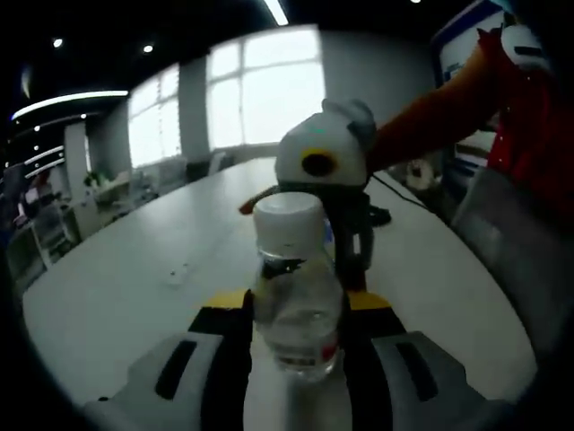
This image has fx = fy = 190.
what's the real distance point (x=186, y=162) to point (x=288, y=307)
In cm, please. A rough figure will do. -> 264cm
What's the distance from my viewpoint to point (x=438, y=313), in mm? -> 176mm
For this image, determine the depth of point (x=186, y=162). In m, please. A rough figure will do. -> 2.18m
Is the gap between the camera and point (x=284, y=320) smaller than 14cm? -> yes
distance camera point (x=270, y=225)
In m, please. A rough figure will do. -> 0.08m
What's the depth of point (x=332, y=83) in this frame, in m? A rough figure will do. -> 2.01m
